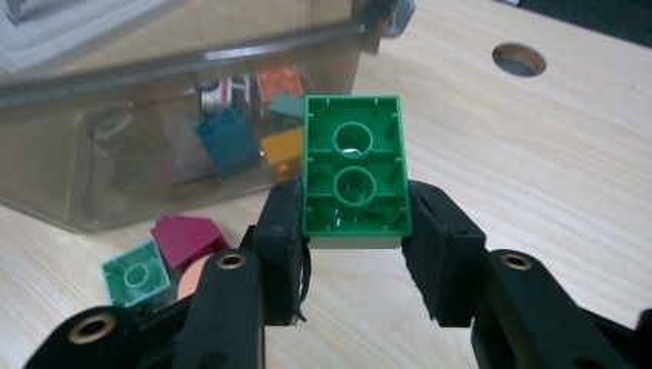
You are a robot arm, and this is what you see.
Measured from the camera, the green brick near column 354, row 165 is 4 in away.
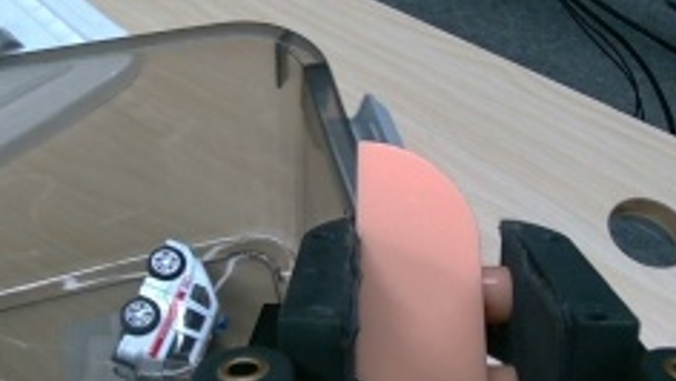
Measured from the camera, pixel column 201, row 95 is 11 in away.
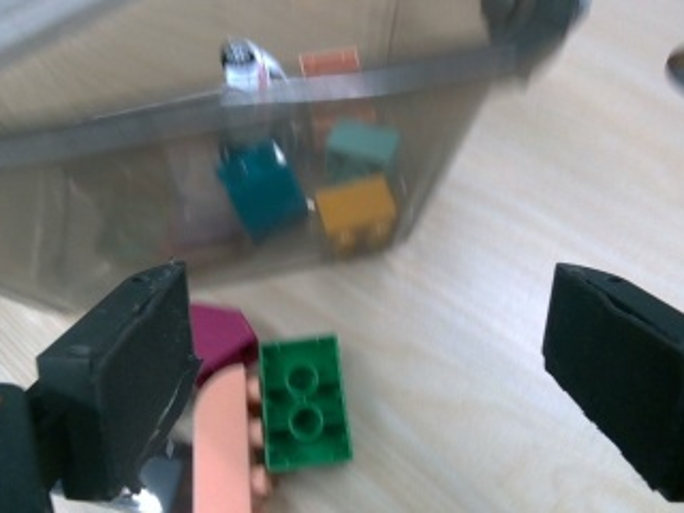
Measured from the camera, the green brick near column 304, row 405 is 7 in away.
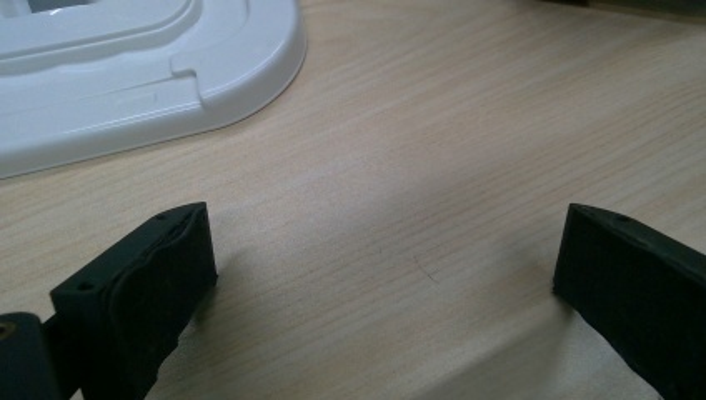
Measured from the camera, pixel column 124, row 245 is 3 in away.
